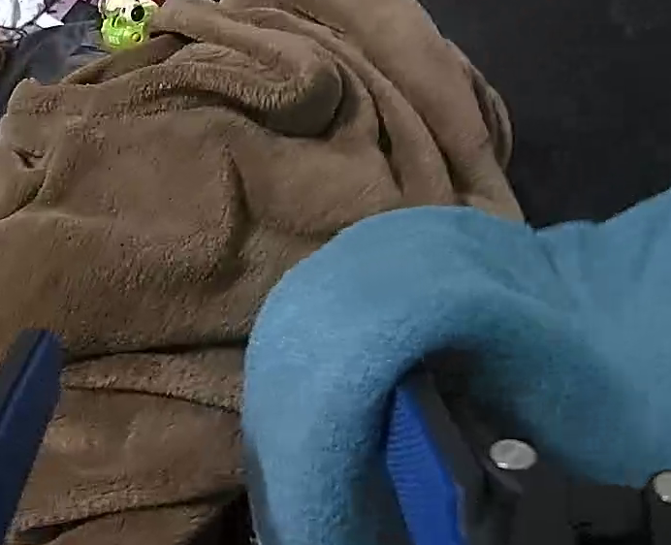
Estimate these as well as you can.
What's the distance from my viewpoint to the spot at (19, 143)?
Answer:
The estimated depth of the spot at (19, 143) from the camera is 253 mm.
What's the distance from my viewpoint to the spot at (67, 91)?
Answer:
The estimated depth of the spot at (67, 91) from the camera is 253 mm.
What's the distance from my viewpoint to the spot at (445, 481)?
Answer:
The estimated depth of the spot at (445, 481) from the camera is 84 mm.
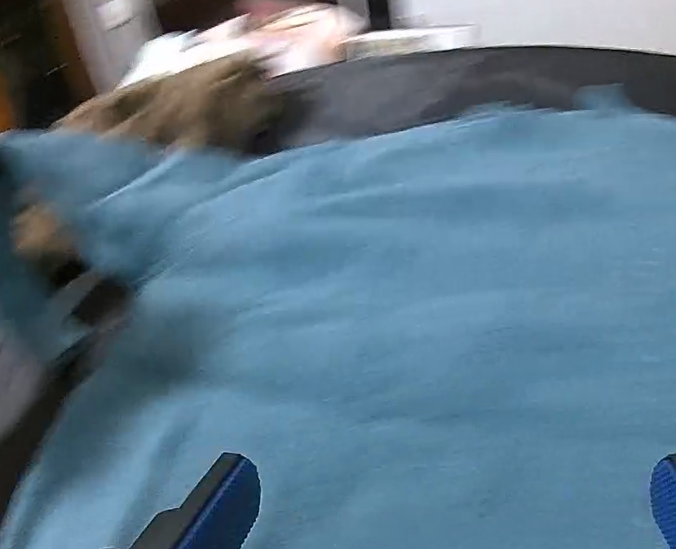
What's the distance from my viewpoint to the spot at (259, 548)?
Answer:
The estimated depth of the spot at (259, 548) from the camera is 188 mm.
What's the distance from my viewpoint to the spot at (244, 362)?
Answer:
The estimated depth of the spot at (244, 362) from the camera is 277 mm.
What's the distance from my viewpoint to the spot at (483, 117)?
Answer:
The estimated depth of the spot at (483, 117) from the camera is 395 mm.
